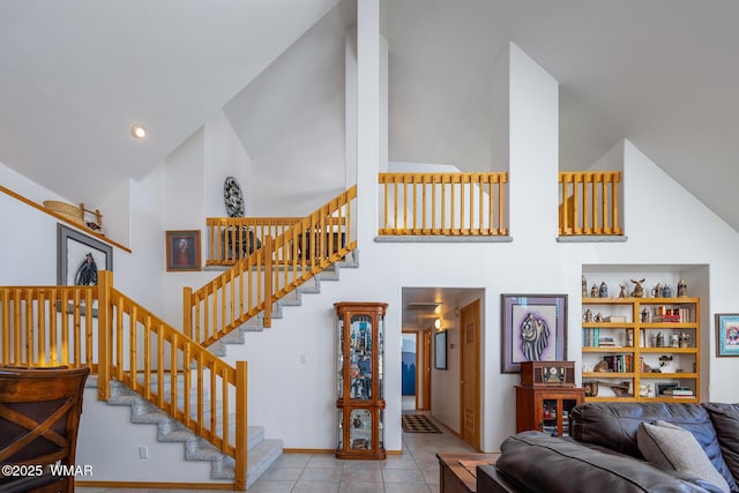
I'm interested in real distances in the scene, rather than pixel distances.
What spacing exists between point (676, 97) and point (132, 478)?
20.8 feet

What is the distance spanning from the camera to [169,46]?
16.6ft

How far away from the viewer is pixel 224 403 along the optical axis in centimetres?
416

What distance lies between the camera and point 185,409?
423cm

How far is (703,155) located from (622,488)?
16.7ft

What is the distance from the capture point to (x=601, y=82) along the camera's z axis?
18.4 feet

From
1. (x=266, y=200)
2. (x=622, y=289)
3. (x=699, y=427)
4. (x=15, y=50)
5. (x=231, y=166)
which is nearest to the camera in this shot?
(x=699, y=427)

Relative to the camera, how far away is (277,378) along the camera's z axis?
5.52 meters

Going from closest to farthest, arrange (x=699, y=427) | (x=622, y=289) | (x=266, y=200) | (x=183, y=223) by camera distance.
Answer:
(x=699, y=427) < (x=622, y=289) < (x=183, y=223) < (x=266, y=200)

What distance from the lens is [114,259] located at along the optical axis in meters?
5.97

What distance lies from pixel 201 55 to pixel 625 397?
256 inches

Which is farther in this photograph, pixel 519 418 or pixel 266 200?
pixel 266 200

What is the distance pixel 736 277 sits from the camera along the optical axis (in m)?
5.61

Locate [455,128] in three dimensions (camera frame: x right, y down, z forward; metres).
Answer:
(1.68, -2.30, 9.30)

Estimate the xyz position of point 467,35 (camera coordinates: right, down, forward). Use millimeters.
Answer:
(1343, -2908, 6570)

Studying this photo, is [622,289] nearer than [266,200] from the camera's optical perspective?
Yes

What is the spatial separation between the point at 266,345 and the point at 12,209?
9.22 feet

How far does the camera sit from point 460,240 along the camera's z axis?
224 inches

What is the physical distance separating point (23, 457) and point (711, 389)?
6.58 m

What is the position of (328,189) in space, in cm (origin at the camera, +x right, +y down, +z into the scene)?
(-91, -125, 1058)

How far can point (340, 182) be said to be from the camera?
419 inches

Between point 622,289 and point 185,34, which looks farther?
point 622,289

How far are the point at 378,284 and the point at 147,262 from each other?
3.42 meters
